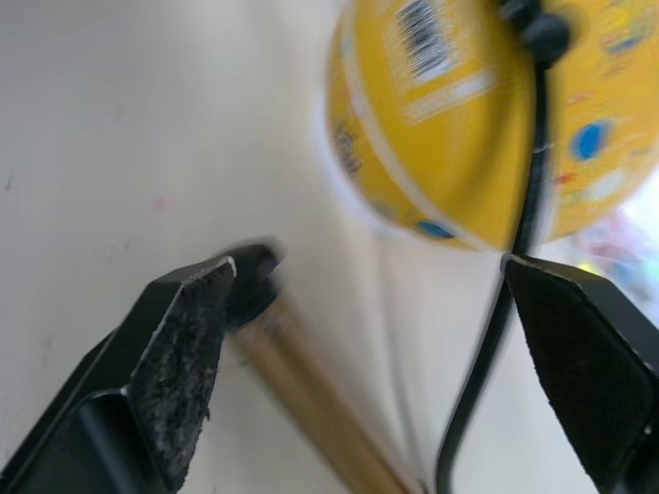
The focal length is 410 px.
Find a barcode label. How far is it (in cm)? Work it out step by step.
Location: (424, 40)
Edges: (405, 47), (442, 31)
Span in the image = sqrt((442 - 405)^2 + (47 - 31)^2) = 40 px
Actual span ≈ 1.4 cm
Distance = focal length * actual span / span in the image = 410 * 1.4 / 40 = 14.3 cm
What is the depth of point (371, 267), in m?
0.235
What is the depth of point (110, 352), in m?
0.060
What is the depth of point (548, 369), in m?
0.082
